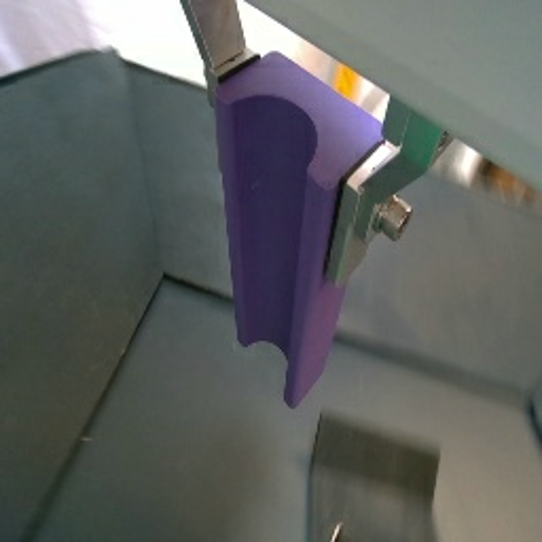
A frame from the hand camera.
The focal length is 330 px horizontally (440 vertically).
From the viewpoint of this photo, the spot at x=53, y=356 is 0.278 metres away.
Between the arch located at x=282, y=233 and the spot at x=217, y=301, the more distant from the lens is the spot at x=217, y=301.
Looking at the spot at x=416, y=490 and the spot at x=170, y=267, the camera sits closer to the spot at x=416, y=490.
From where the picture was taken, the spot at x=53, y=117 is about 0.334 metres away.
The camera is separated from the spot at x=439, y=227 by 0.453 metres.
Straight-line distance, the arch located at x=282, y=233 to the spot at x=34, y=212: 0.245 metres.
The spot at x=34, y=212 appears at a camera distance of 0.292 metres.
